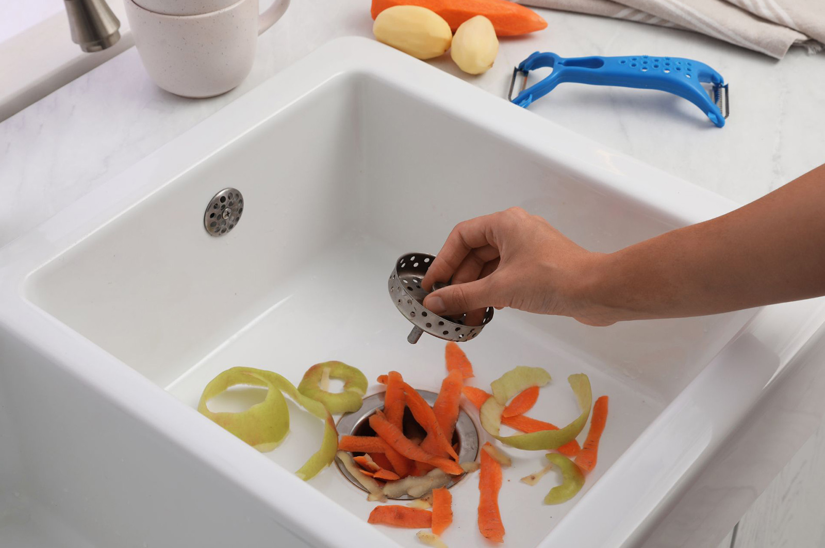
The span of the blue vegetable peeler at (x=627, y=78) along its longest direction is 0.17 meters.
